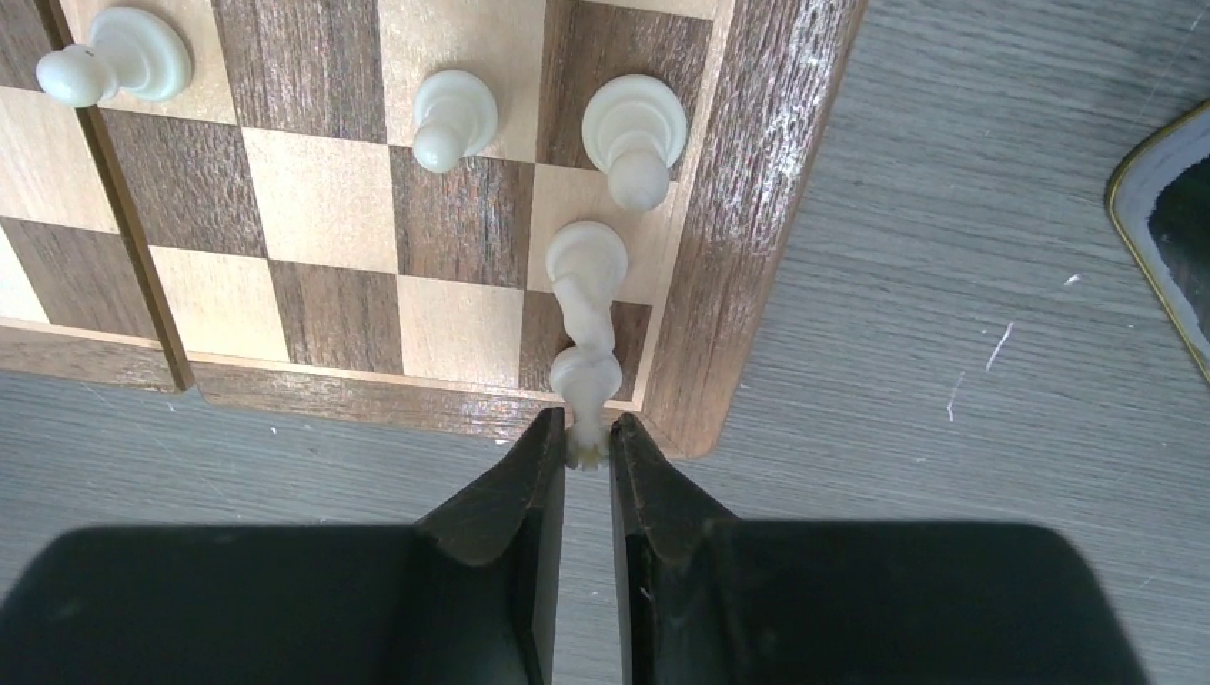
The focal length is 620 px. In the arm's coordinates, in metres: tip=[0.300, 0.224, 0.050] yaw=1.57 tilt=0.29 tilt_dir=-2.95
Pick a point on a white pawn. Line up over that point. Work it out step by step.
White pawn: at (131, 60)
Spot straight below the gripper: (584, 424)
Error right in the picture: about -0.078 m
Error up in the picture: about 0.080 m
Picture right, in the arm's axes = (cos(yaw), sin(yaw)) = (cos(1.57), sin(1.57)) = (0.001, 1.000)
Picture up, in the arm's axes = (-sin(yaw), cos(yaw)) = (-1.000, 0.001)
Move = error right * picture right + error up * picture up = -0.078 * (0.001, 1.000) + 0.080 * (-1.000, 0.001) = (-0.080, -0.078) m
Target = tip + move = (0.300, 0.224) + (-0.080, -0.078) = (0.220, 0.146) m
Distance to move = sqrt((-0.080)^2 + (-0.078)^2) = 0.112 m
Lined up before moving (within 0.02 m)? 0.112 >= 0.02, so no
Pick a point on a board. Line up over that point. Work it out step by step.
Board: at (346, 264)
Spot straight below the gripper: (584, 424)
Error right in the picture: about -0.055 m
Error up in the picture: about 0.035 m
Picture right, in the arm's axes = (cos(yaw), sin(yaw)) = (cos(1.57), sin(1.57)) = (0.001, 1.000)
Picture up, in the arm's axes = (-sin(yaw), cos(yaw)) = (-1.000, 0.001)
Move = error right * picture right + error up * picture up = -0.055 * (0.001, 1.000) + 0.035 * (-1.000, 0.001) = (-0.035, -0.055) m
Target = tip + move = (0.300, 0.224) + (-0.035, -0.055) = (0.265, 0.169) m
Distance to move = sqrt((-0.035)^2 + (-0.055)^2) = 0.065 m
Lined up before moving (within 0.02 m)? 0.065 >= 0.02, so no
